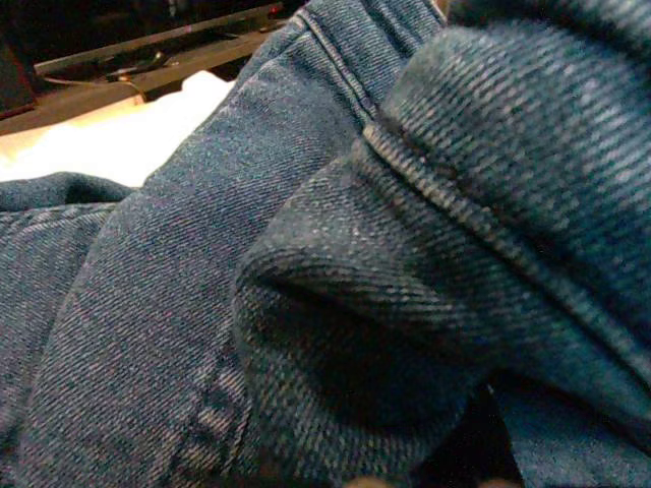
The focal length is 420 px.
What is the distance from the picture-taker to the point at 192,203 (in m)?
0.073

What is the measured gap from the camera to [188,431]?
65mm

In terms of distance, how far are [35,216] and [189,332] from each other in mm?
50

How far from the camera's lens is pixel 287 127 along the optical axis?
0.088 metres

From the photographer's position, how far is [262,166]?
0.081m

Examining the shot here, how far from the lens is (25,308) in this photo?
0.232 feet

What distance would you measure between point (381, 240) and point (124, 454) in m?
0.053

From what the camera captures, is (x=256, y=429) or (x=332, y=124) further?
(x=332, y=124)

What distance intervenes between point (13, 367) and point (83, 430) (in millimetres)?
16

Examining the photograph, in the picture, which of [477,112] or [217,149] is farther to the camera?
[217,149]

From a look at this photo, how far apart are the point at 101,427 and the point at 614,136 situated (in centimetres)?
8.5

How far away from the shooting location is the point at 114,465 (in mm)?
65

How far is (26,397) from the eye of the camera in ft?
0.207

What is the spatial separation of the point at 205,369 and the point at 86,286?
0.090 ft

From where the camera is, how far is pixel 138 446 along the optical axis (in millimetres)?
65

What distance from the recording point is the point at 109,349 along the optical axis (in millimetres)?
68

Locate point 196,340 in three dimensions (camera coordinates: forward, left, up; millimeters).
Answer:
(69, 22, -16)

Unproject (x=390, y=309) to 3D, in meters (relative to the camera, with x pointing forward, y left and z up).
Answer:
(0.055, -0.008, -0.009)

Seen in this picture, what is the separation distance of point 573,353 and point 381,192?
34 millimetres

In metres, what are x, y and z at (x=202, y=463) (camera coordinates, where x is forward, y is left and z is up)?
(0.065, 0.020, -0.034)
